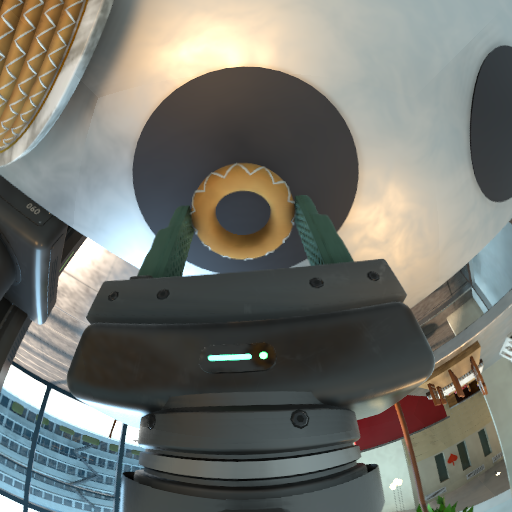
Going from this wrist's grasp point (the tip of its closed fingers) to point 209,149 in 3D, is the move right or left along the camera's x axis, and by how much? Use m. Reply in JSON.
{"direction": "left", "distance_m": 0.029}

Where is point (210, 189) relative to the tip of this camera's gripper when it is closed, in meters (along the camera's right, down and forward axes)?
(-0.019, -0.010, -0.024)

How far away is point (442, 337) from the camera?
2289 mm

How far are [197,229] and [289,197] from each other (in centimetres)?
6.5

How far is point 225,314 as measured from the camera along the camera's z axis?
6.6 centimetres

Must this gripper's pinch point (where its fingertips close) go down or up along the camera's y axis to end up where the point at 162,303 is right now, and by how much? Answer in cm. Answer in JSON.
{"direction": "down", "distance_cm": 4.6}

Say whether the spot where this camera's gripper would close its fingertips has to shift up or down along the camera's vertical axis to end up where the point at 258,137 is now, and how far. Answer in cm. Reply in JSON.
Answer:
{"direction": "up", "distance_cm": 6.4}

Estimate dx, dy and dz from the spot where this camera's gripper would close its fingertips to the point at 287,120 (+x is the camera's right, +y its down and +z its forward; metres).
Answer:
(0.034, -0.076, 0.001)

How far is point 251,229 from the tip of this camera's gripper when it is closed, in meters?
0.07

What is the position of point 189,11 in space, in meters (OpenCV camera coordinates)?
(-0.050, -0.183, 0.100)

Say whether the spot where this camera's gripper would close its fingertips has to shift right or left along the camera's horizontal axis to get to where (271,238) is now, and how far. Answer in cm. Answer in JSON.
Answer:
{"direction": "right", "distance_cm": 2.0}

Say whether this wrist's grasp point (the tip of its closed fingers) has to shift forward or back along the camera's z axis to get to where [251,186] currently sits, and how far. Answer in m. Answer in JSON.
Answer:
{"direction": "back", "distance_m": 0.024}

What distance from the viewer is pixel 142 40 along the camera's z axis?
0.363 ft

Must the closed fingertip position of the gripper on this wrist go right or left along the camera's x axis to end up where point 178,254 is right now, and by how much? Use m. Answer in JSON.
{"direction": "left", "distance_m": 0.033}

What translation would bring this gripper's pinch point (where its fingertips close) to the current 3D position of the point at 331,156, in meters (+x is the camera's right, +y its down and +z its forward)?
(0.074, -0.055, 0.020)

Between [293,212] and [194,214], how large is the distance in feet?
0.21

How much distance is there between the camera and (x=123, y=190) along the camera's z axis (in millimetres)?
193

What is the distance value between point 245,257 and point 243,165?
0.07m

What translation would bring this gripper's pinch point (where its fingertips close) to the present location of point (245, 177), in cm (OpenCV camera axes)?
(0.3, -1.6, -2.8)

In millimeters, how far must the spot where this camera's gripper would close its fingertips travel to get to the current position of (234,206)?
51
